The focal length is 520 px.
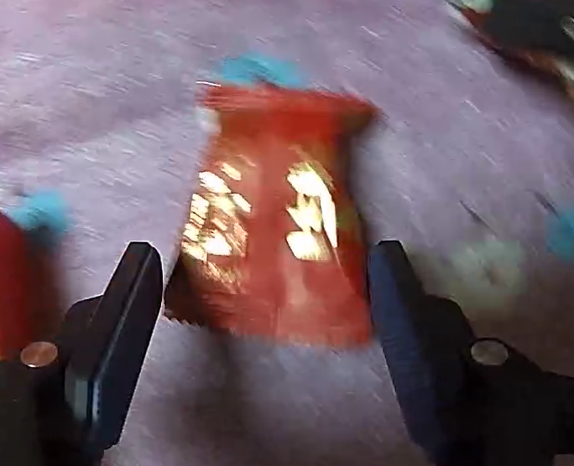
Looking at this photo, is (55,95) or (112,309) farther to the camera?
(55,95)

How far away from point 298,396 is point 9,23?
0.571 ft

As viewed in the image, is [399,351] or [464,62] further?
[464,62]

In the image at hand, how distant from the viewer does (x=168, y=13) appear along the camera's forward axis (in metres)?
0.171

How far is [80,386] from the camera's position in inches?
2.95

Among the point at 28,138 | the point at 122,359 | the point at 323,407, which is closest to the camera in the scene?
the point at 122,359

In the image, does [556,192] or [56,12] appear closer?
[556,192]

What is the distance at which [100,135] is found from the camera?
16.0cm

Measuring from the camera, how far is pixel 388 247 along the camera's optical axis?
0.111 meters

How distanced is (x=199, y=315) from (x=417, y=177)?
0.246ft

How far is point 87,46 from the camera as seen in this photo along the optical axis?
16.7cm

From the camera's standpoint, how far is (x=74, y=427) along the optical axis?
7.1cm

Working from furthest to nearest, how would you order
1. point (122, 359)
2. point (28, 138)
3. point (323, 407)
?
point (28, 138) > point (323, 407) > point (122, 359)

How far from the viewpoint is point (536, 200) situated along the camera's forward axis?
148 mm

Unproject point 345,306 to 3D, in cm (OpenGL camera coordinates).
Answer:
(1.4, -1.8, -12.6)

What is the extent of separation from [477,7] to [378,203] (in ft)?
0.230

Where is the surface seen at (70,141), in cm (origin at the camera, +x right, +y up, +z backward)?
(-7.2, 2.8, -16.0)

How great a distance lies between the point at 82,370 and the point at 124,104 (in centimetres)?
10.9

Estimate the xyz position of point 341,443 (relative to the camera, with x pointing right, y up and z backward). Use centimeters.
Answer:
(1.5, -5.8, -13.3)

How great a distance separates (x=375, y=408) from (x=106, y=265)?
87 millimetres

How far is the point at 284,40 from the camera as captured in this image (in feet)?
0.545

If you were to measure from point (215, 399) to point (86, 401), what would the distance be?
68 millimetres

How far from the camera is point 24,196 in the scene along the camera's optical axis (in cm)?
15.6
